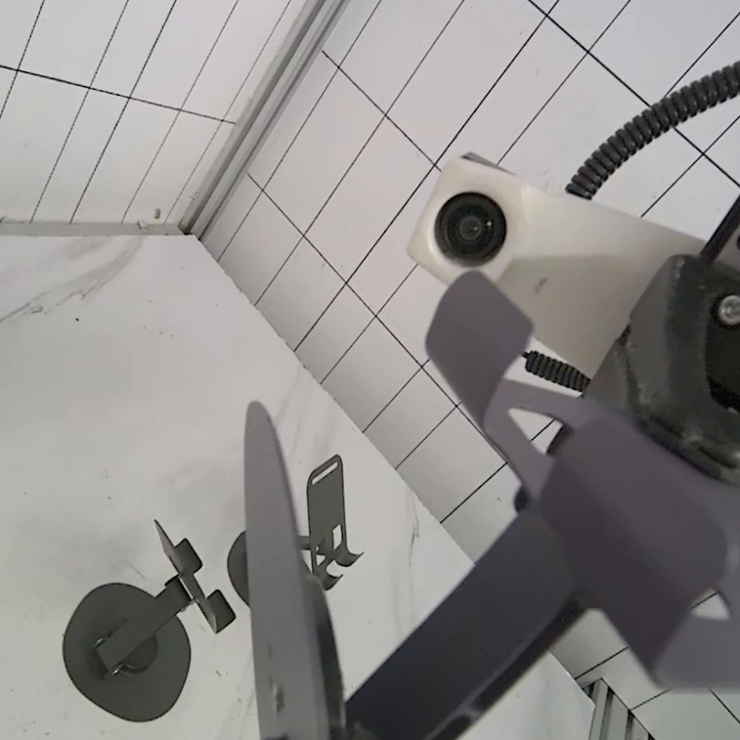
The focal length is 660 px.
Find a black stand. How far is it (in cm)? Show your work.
Location: (125, 638)
Endpoints: (92, 701), (197, 555)
Span in the image = √((197 − 92)² + (701 − 555)²) = 180 px
True span ≈ 10.2 cm
Distance = focal length × true span / span in the image = 660 × 10.2 / 180 = 37.4 cm
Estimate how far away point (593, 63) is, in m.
0.631
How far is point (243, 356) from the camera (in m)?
0.741
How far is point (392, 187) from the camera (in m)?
0.748
